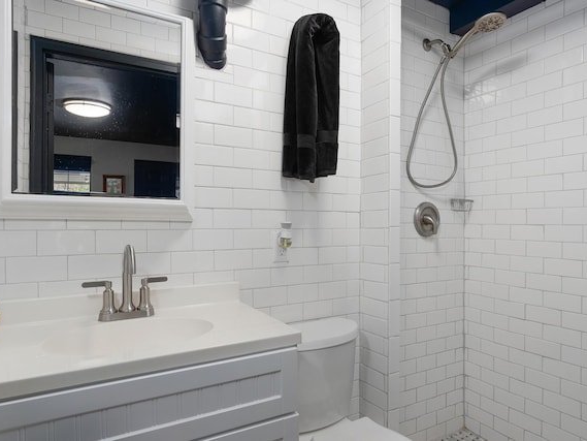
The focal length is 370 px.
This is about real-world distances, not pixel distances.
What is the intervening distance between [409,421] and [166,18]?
2235 millimetres

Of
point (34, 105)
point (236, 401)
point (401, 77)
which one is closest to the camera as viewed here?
point (236, 401)

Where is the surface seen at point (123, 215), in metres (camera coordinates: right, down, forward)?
(-0.61, -0.02, 1.36)

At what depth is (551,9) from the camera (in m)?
1.86

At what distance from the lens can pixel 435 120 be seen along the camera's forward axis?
2.16 metres

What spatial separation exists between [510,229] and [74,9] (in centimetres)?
221

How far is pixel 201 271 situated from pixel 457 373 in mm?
1683

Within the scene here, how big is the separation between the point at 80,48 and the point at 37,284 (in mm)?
820

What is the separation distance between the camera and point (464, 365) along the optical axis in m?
2.25

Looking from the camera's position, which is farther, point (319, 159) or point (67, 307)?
point (319, 159)

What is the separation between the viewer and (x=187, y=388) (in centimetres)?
96

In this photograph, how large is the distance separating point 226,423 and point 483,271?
69.1 inches

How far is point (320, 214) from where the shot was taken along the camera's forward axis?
180 cm

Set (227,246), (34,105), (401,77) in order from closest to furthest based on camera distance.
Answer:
(34,105), (227,246), (401,77)

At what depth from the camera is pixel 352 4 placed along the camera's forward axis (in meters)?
1.90

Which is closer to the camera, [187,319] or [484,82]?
[187,319]

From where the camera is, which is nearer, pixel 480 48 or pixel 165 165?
pixel 165 165

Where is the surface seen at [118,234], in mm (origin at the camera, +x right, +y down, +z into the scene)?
(-633, 52, 1368)

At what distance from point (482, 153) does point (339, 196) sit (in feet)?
3.24

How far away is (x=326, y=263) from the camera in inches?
71.6

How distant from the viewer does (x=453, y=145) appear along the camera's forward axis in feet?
6.95

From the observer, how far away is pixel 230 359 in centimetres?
101

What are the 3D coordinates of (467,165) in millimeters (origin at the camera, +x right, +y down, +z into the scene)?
(1068, -334, 2276)
